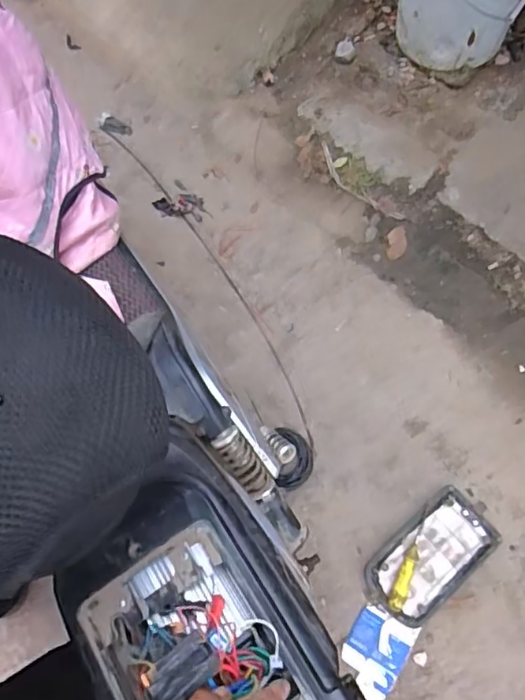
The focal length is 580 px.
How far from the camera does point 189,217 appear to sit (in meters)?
1.420

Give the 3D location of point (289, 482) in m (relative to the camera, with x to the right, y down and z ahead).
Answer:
(0.056, 0.268, 1.190)

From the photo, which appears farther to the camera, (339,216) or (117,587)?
(339,216)

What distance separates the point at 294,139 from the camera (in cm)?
148.0

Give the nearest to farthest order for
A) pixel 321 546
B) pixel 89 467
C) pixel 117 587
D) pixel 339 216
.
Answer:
pixel 89 467
pixel 117 587
pixel 321 546
pixel 339 216

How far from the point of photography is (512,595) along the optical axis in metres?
1.152

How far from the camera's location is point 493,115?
1499 mm

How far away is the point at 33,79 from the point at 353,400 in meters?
0.835

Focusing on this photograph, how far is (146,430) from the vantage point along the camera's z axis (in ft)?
1.413

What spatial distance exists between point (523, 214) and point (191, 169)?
0.834 meters

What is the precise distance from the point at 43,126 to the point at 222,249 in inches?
24.62

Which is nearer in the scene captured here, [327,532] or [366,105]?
[327,532]

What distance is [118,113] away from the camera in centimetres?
157.1

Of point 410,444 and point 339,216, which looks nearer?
point 410,444

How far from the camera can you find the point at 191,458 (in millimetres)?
614

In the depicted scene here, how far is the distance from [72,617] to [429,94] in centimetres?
148.0

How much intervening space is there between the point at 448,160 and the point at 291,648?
4.186ft

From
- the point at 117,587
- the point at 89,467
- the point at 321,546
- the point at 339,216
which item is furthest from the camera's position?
the point at 339,216

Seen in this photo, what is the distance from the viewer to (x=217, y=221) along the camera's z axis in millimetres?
1417

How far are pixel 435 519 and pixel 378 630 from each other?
236mm

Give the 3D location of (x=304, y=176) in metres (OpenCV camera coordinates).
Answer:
(0.108, -0.438, 1.447)

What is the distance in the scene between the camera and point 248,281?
1366mm

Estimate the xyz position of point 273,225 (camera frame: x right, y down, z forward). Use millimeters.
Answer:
(29, -305, 1407)
